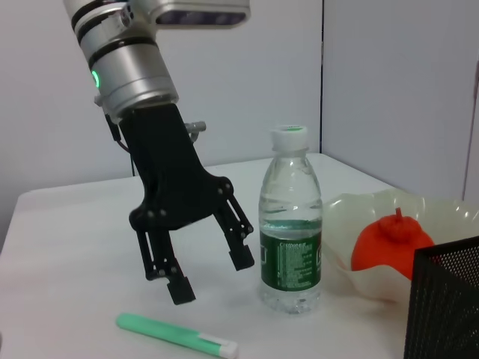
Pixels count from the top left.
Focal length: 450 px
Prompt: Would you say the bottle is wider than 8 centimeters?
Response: no

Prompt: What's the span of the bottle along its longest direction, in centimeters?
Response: It measures roughly 17.7 centimeters.

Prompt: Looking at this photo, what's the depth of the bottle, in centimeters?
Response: It's about 40.5 centimeters away.

